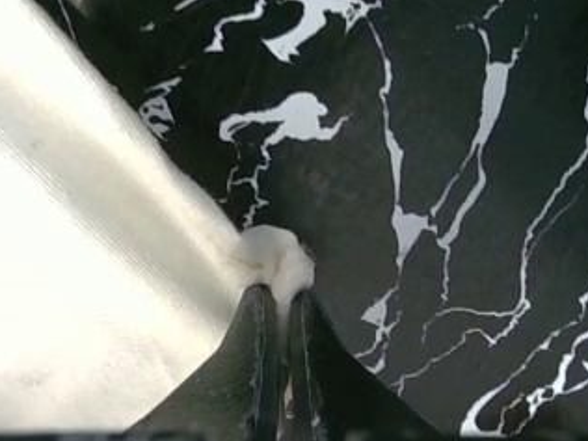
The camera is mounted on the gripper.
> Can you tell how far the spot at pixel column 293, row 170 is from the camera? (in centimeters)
14 centimeters
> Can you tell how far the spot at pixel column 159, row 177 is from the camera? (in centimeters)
14 centimeters
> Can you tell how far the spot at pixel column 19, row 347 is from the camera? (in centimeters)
15 centimeters
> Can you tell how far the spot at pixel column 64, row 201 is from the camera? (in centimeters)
14 centimeters
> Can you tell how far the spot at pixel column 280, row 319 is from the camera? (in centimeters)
13 centimeters
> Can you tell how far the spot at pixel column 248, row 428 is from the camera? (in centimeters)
8 centimeters
